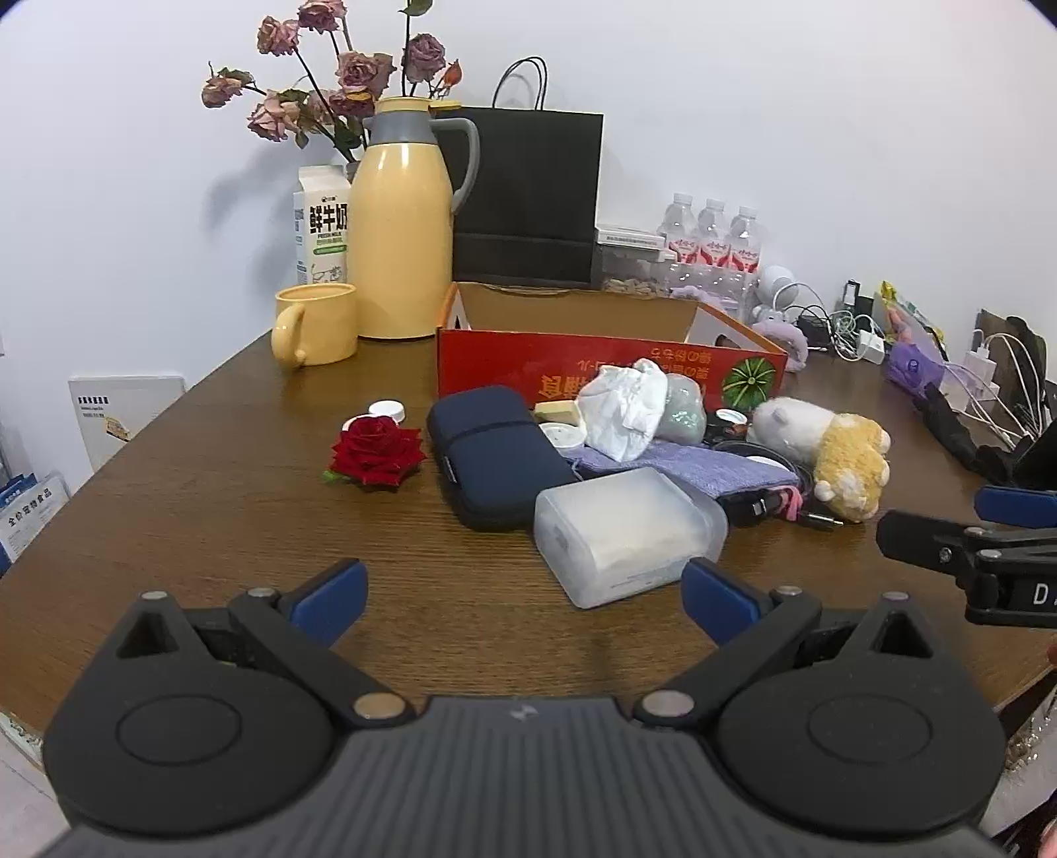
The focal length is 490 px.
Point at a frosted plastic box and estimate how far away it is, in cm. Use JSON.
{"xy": [624, 530], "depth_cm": 22.5}
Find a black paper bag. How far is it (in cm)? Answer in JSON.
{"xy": [528, 194], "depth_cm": 65.4}
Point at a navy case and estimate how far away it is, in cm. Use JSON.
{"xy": [491, 455], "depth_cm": 29.5}
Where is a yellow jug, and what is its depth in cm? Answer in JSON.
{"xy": [399, 224], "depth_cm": 52.5}
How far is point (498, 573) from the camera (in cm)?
24.7
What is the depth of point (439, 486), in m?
0.311
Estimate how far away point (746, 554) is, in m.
0.268
